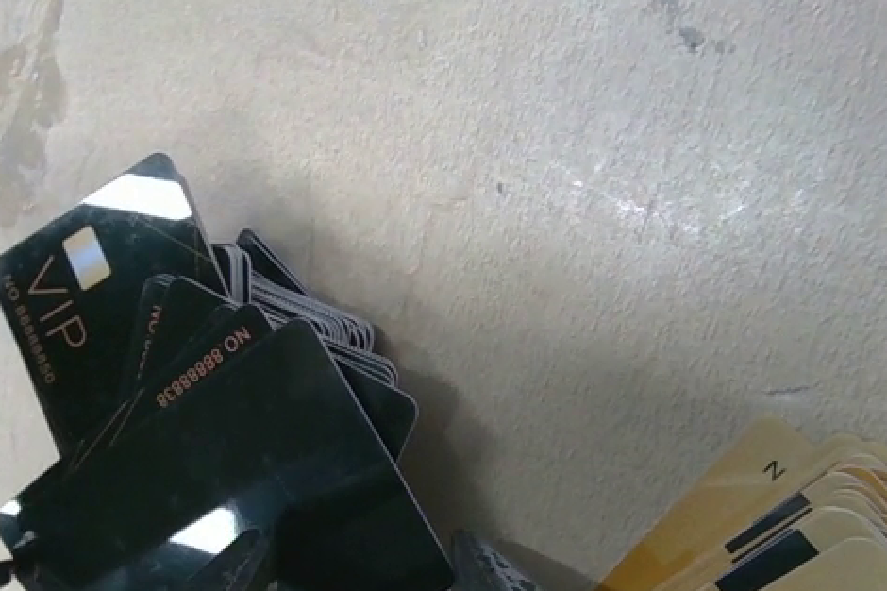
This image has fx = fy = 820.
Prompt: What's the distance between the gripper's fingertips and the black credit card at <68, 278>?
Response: Approx. 83 mm.

